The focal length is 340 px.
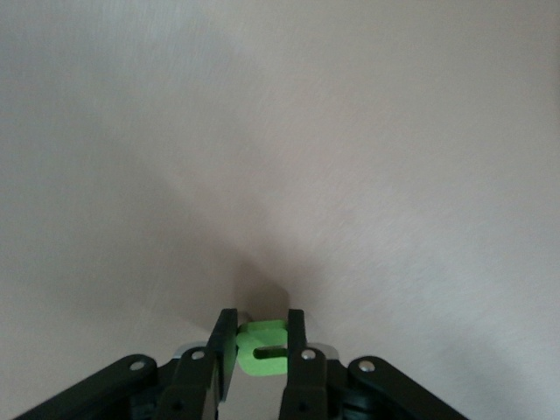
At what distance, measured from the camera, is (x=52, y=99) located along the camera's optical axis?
14.5 cm

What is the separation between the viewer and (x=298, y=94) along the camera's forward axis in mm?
150

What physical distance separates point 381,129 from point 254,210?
6.8cm

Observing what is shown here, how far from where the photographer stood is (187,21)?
5.62 inches

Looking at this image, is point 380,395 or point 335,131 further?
point 335,131

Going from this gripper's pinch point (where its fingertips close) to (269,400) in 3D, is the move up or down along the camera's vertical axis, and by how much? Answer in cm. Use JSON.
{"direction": "down", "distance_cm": 3.2}

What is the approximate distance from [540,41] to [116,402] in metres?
0.217

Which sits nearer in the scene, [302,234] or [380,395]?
[380,395]

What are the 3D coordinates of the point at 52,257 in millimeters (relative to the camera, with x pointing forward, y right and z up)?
(155, -106, -20)

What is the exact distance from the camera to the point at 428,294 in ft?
0.547

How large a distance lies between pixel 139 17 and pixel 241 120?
2.35 inches

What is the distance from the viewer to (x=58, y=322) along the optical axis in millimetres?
159

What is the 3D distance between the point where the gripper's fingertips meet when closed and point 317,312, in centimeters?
3.0

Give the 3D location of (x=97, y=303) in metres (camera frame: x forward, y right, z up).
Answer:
(0.159, -0.087, -0.042)

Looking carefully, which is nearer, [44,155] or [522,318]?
[44,155]

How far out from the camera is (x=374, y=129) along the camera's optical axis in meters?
0.153

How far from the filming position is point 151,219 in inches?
6.08

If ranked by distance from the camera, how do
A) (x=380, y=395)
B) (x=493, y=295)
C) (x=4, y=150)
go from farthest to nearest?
1. (x=493, y=295)
2. (x=4, y=150)
3. (x=380, y=395)

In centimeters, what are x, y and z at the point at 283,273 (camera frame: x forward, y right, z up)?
(16.1, 0.1, -2.8)

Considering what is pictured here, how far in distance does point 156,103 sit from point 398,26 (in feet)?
0.365

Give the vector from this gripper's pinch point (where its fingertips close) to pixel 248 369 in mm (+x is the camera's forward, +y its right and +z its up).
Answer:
(-15, -5, -7)

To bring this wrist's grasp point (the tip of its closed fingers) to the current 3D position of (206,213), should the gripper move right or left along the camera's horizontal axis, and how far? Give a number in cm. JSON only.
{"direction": "left", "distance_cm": 2.4}

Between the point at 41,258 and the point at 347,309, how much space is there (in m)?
0.146

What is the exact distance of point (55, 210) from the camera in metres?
0.152

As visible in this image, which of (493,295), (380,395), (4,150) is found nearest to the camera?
(380,395)

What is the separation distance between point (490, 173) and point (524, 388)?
0.116m

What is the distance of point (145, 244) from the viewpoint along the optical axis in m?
0.156
